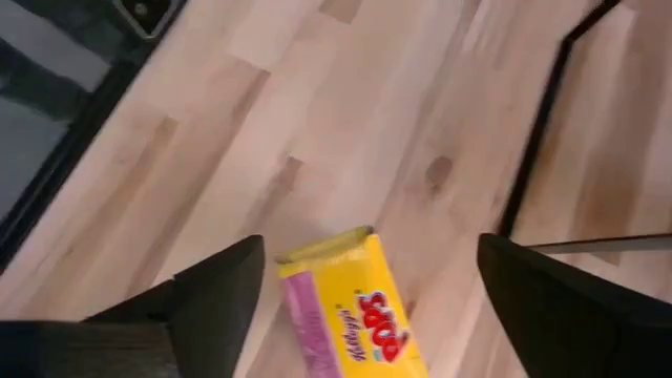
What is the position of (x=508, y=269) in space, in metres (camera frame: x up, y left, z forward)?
(-0.021, -0.043, 0.089)

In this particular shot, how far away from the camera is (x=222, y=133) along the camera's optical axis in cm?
26.7

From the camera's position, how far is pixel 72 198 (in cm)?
24.9

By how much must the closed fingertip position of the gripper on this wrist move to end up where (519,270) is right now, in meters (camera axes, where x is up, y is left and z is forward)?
(-0.002, -0.033, -0.025)

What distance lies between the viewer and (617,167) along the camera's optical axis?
276 mm

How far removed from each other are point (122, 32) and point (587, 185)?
1.299ft

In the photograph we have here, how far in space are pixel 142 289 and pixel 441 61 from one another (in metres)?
0.294

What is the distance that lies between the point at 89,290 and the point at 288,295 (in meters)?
0.194

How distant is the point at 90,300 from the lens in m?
0.235

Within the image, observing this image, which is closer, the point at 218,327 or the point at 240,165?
the point at 218,327

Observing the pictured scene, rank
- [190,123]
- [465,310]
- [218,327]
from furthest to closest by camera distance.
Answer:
[190,123]
[465,310]
[218,327]

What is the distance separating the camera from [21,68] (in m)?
0.268

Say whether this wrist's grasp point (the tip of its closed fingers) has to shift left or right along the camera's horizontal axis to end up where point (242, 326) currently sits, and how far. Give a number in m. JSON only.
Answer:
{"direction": "left", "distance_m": 0.037}

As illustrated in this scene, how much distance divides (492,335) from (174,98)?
0.303 meters

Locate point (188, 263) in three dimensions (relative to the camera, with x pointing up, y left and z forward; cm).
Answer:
(-5.3, 11.1, 24.4)

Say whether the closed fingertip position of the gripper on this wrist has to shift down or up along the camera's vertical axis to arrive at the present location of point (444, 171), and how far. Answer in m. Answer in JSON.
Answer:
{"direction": "up", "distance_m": 0.032}

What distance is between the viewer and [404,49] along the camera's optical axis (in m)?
0.292

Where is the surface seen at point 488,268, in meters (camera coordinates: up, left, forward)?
(-0.023, -0.042, 0.099)

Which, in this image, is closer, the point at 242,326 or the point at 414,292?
the point at 242,326

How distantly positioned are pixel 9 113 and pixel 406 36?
323 mm

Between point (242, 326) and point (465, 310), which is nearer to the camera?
point (242, 326)

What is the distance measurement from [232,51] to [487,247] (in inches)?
10.35

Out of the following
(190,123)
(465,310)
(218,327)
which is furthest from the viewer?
(190,123)

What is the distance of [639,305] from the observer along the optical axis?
0.063 meters

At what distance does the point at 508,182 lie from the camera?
270mm

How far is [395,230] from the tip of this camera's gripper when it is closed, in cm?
15.1

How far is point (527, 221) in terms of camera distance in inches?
10.37
